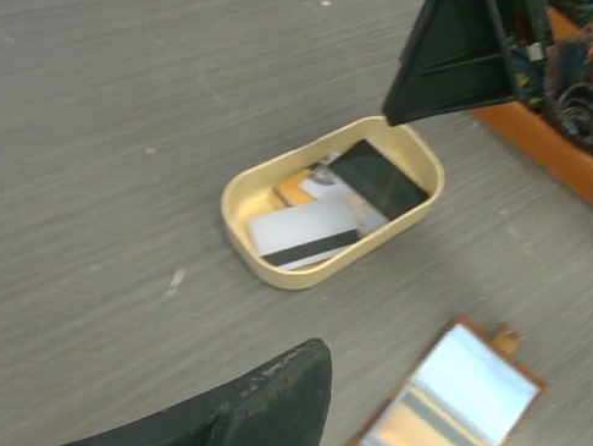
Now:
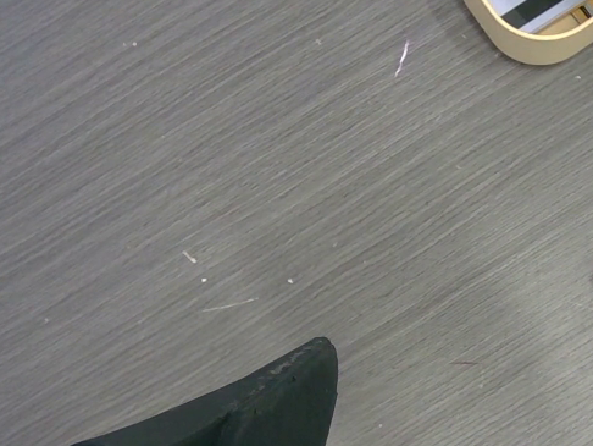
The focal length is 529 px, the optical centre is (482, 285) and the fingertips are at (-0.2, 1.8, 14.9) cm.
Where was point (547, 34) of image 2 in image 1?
[297, 271]
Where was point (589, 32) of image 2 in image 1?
[330, 268]
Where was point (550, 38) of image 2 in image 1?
[299, 273]
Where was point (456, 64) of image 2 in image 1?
[223, 287]
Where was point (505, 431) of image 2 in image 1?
out of view
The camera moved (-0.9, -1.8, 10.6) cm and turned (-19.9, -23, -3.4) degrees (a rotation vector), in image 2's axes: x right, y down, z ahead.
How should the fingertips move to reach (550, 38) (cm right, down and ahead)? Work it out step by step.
Same point in image 1: (299, 273)
Lens distortion: small
Corrected for the turn = (299, 273) rotated by (19.9, 23, 3.4) degrees = (522, 79)
Disparity in y = 79 - 38 = 41 px
Pixels from centre = 79 - 285 = -206 px
Depth = (focal length * move down - pixels from centre * move ahead) / disparity = (529 * (-1.8) - (-206) * 10.6) / 41 = (-952.2 - (-2183.6)) / 41 = 1231.4 / 41 = 30.0 cm
Right of the camera = (x - centre x) * depth / focal length = (550 - 482) * 30.0 / 529 = 3.9 cm
Down from the camera = (y - centre y) * depth / focal length = (38 - 285) * 30.0 / 529 = -14.0 cm
Offset = (right, down, depth) - fingertips = (3.9, -14.0, 30.0) - (-0.2, 1.8, 14.9) = (4.1, -15.8, 15.1) cm
Between the fingers? no
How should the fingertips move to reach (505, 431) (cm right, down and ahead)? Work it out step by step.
Same point in image 1: out of view, so can't triangulate
Depth by eye: about 33.0 cm
Right of the camera = (x - centre x) * depth / focal length = (505 - 482) * 33.0 / 529 = 1.4 cm
Down from the camera = (y - centre y) * depth / focal length = (431 - 285) * 33.0 / 529 = 9.1 cm
Offset = (right, down, depth) - fingertips = (1.4, 9.1, 33.0) - (-0.2, 1.8, 14.9) = (1.6, 7.3, 18.1) cm
Between the fingers? no
